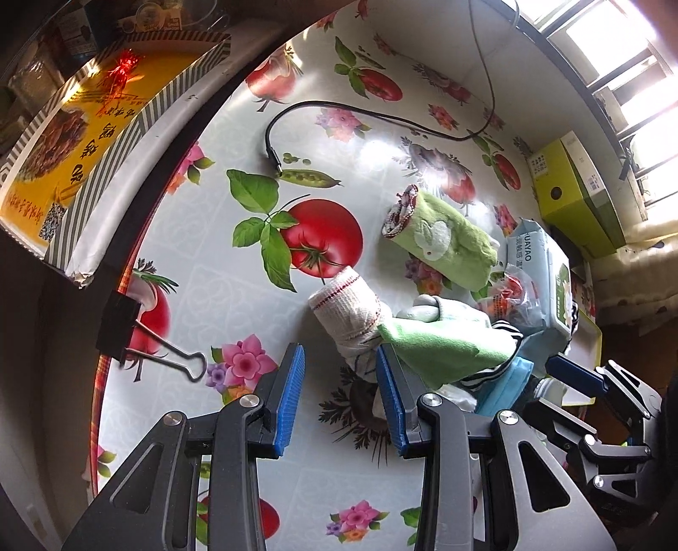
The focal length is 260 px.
<question>Give the pixel coordinates of a rolled green towel.</question>
<answer>column 441, row 241</answer>
<question>Point to a binder clip.</question>
<answer>column 140, row 339</answer>
